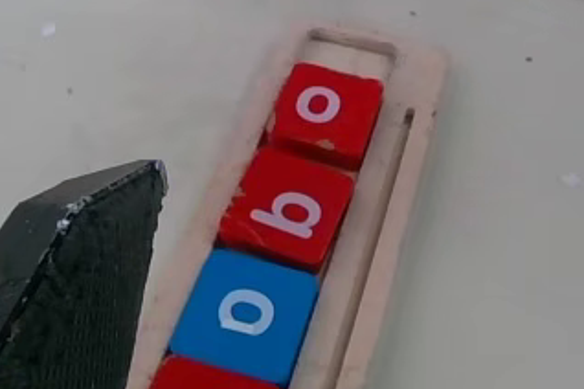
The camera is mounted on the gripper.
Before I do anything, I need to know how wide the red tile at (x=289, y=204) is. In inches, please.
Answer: Roughly 1.2 in
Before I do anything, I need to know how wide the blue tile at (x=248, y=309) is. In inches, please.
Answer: Roughly 1.2 in
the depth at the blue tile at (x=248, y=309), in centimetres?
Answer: Roughly 18.7 cm
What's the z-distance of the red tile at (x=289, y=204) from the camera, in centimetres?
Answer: Roughly 20.6 cm
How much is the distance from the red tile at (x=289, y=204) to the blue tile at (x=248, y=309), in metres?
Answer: Roughly 0.033 m
